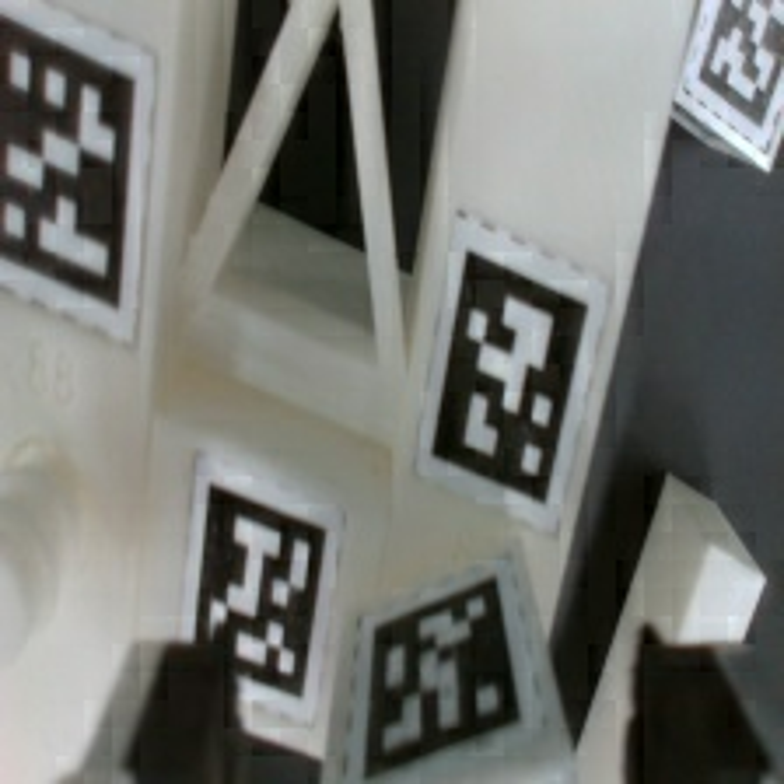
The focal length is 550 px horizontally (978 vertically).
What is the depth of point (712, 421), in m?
0.202
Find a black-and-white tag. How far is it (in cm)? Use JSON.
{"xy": [264, 558], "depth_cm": 10.0}
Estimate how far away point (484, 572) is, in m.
0.091
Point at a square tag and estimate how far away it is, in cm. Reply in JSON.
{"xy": [519, 323], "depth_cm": 9.3}
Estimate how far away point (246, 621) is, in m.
0.103
